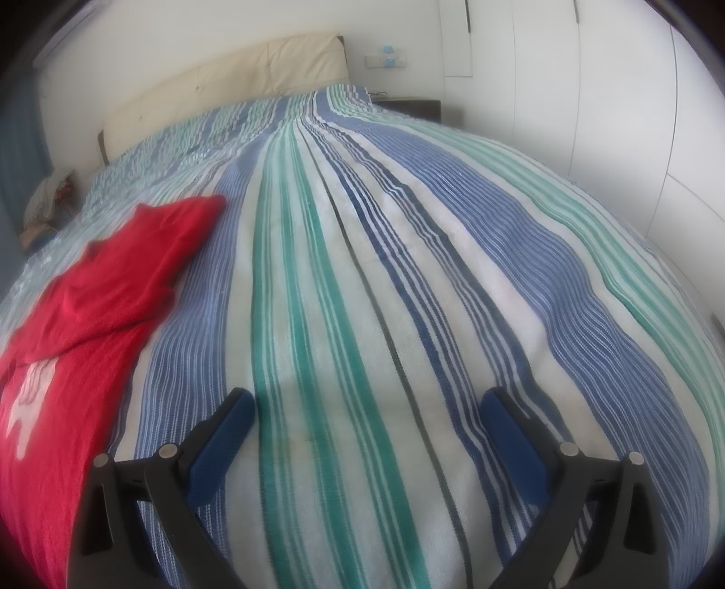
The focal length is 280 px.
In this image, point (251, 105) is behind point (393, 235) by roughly 0.86 m.
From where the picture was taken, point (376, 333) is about 0.12 m away.
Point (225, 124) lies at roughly 0.98 m from the camera.
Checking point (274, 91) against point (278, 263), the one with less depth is point (278, 263).
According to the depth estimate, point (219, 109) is 1.03 m from the camera.
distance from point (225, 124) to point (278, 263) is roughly 1.32 m
